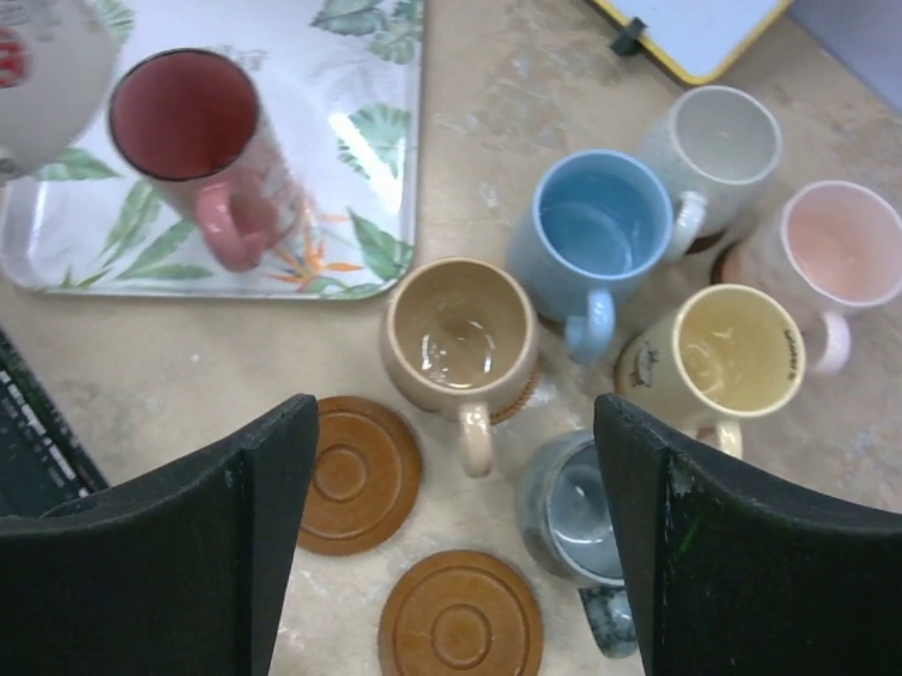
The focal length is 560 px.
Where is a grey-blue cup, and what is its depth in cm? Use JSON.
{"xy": [594, 233], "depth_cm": 43.1}
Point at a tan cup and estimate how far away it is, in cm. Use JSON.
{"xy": [458, 341], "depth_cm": 41.4}
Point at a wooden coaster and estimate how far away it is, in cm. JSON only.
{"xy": [461, 613], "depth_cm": 36.8}
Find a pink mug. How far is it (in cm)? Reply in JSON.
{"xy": [189, 123], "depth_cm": 37.4}
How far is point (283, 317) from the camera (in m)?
0.42
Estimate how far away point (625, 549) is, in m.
0.12
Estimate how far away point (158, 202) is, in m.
0.43
